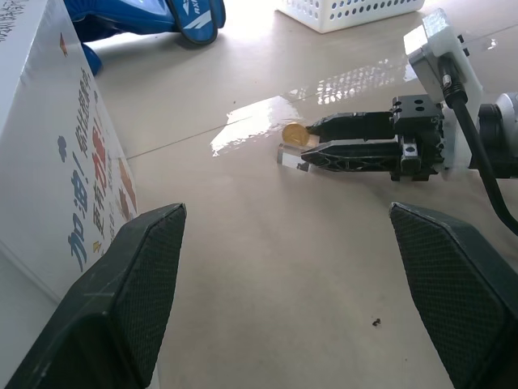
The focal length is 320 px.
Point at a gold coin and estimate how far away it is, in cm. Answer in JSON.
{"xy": [295, 134], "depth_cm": 28.5}
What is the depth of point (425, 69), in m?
0.191
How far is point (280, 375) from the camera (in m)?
0.168
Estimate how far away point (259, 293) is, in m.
0.201
